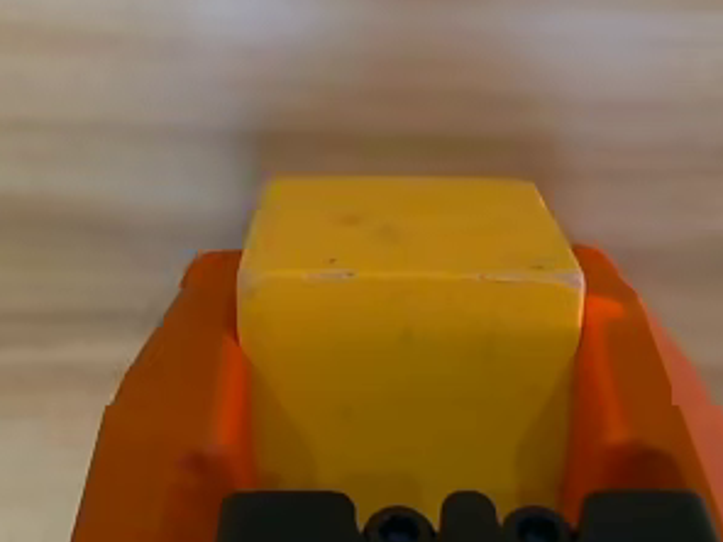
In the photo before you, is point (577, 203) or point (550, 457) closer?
point (550, 457)

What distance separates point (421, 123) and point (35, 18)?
0.210 feet

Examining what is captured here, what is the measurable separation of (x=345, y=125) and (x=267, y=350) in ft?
0.164

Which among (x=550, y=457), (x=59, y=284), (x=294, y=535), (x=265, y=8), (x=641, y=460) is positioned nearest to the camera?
(x=294, y=535)

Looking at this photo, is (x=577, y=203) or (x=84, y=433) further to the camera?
(x=84, y=433)

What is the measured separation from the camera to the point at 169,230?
0.165 metres

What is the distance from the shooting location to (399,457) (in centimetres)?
12.7

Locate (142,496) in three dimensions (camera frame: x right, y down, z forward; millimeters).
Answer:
(-22, 23, 98)

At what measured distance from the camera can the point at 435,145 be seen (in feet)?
0.516

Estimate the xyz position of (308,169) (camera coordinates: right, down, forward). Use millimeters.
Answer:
(-9, -17, 160)

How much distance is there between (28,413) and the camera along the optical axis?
0.594ft

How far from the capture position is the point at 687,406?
0.108 metres

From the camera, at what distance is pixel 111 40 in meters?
0.152

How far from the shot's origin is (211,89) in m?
0.154

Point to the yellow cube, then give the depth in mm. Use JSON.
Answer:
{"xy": [411, 345], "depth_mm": 120}

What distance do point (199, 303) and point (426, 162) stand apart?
0.161 ft

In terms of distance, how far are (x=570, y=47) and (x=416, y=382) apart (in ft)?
0.205

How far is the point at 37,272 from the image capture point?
0.169m
